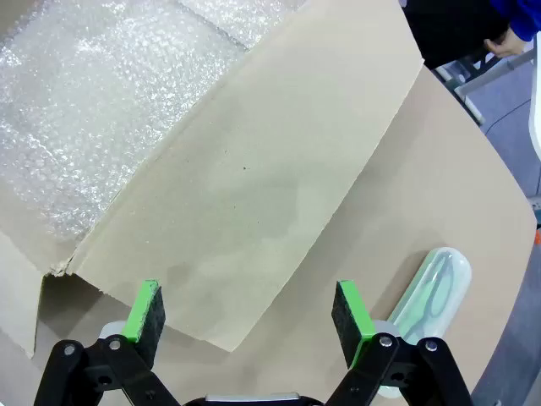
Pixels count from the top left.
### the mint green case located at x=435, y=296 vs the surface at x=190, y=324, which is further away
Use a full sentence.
In terms of distance to the camera, between the mint green case located at x=435, y=296 and the surface at x=190, y=324 the larger belongs to the mint green case located at x=435, y=296.

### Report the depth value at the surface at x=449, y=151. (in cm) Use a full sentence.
The depth of the surface at x=449, y=151 is 31.7 centimetres.

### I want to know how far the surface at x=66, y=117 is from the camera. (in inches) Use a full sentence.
The depth of the surface at x=66, y=117 is 8.0 inches.

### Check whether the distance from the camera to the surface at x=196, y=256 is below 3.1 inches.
Nope.

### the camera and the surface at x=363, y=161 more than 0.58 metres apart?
Nope.

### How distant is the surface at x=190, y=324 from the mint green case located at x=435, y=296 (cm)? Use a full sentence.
The vector from the mint green case located at x=435, y=296 to the surface at x=190, y=324 has a length of 23.9 centimetres.

